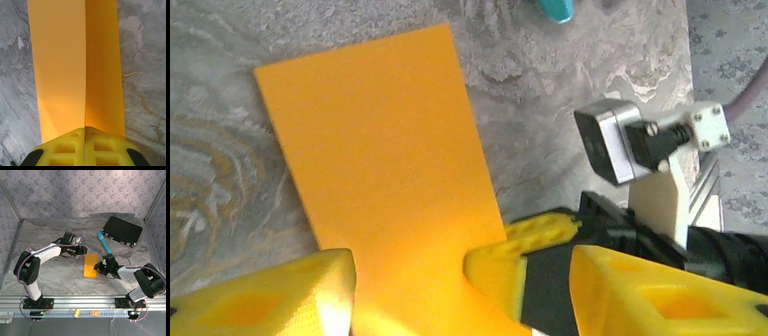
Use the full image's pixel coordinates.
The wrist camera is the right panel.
the paper at 382,142 separation from fingertips	0.100 m
